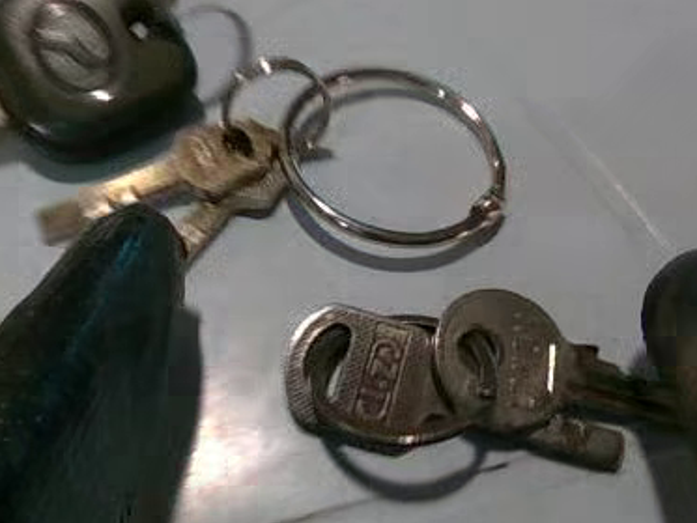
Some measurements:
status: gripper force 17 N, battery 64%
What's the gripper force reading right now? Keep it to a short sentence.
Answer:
The gripper force is 17 N.
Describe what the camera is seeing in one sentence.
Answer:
Two dark gripper fingertips reach in over a pale, shiny surface holding metal keys on split rings and a dark fob-like piece in the corner.
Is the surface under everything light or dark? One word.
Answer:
Light
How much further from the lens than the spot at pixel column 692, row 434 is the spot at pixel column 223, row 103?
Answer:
Roughly 42 mm farther from the camera.
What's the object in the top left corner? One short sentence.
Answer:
It's a dark, rounded plastic piece with an oval emblem, like a car key head or fob.
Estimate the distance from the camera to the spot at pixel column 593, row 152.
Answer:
The depth is 138 mm.
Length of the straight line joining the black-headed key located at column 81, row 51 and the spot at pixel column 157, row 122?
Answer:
approx 16 mm
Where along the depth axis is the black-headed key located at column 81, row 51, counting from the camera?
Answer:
Approximately 121 mm.
